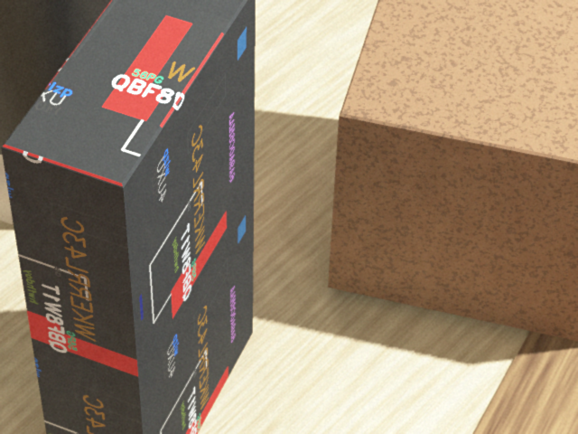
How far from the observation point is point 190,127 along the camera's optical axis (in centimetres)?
47.1

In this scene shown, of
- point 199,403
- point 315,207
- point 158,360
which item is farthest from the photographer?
point 315,207

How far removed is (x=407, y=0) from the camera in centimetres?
59.7

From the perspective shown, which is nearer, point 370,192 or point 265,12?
point 370,192

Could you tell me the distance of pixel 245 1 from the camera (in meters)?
0.484

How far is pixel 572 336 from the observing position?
61.2cm

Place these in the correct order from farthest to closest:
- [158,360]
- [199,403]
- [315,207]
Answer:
[315,207], [199,403], [158,360]

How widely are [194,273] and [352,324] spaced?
0.380 ft

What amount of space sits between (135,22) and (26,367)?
177 millimetres

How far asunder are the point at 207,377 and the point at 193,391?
0.041ft

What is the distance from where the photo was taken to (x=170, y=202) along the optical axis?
18.71 inches

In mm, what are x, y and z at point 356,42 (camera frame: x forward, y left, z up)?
(724, -30, 77)

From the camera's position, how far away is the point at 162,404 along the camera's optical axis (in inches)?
20.92

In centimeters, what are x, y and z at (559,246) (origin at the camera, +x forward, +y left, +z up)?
(57.8, -9.5, -1.0)

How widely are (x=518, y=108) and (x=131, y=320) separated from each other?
6.46 inches

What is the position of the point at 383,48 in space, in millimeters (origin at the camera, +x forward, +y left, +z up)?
(580, -33, 59)

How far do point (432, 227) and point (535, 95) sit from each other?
6.1 cm

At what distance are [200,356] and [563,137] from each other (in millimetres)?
143

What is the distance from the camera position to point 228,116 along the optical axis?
1.650 ft

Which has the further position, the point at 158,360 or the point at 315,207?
the point at 315,207

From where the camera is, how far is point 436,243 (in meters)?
0.593

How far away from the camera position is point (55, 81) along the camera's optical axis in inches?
18.09
